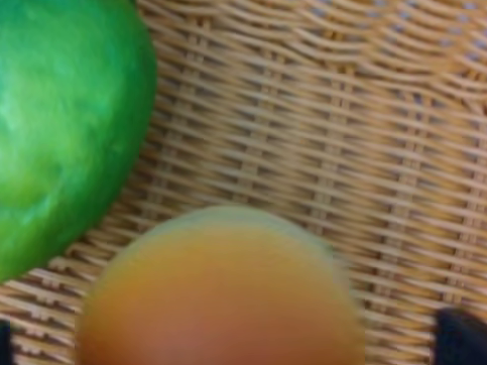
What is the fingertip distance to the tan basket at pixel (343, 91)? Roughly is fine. 4 inches
